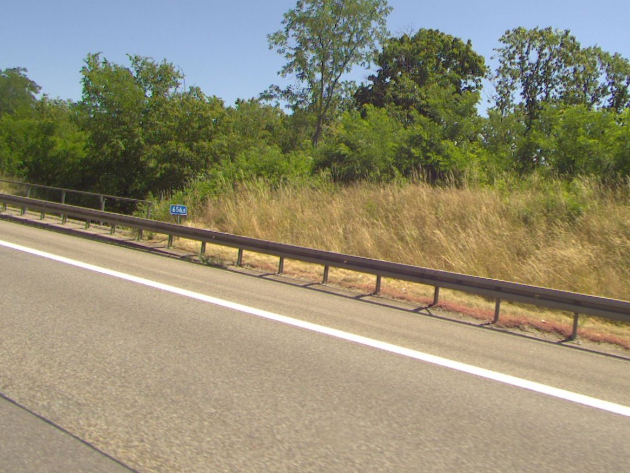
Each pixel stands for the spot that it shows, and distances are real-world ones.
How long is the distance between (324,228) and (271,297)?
19.9 feet

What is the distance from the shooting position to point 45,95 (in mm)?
58613

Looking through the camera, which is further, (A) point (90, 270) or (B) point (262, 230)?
(B) point (262, 230)

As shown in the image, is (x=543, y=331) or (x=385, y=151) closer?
(x=543, y=331)

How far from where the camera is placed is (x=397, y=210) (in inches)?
594

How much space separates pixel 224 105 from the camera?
140 ft

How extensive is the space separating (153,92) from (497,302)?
33189mm

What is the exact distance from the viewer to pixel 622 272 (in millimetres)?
10463

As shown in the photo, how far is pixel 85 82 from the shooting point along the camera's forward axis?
120 ft

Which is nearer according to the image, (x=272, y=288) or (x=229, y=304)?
(x=229, y=304)

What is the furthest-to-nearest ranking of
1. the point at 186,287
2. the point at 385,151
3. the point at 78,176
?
the point at 78,176
the point at 385,151
the point at 186,287

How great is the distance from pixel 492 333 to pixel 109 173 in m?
33.3

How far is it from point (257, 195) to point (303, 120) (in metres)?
11.6

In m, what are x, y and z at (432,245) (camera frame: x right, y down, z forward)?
(2.91, 0.23, 12.91)

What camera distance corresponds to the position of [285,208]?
16.2 m

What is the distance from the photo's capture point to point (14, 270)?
31.4 ft

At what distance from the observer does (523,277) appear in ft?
36.2

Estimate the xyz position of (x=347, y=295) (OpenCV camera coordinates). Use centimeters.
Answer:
(69, 115, 1093)

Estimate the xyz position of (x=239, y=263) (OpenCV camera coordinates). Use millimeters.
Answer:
(-1807, 640, 13473)

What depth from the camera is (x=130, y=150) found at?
122 ft

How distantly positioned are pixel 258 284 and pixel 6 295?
4653 mm

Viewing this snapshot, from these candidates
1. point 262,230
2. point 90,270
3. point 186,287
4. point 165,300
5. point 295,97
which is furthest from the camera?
point 295,97

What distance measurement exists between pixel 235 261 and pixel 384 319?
587 centimetres
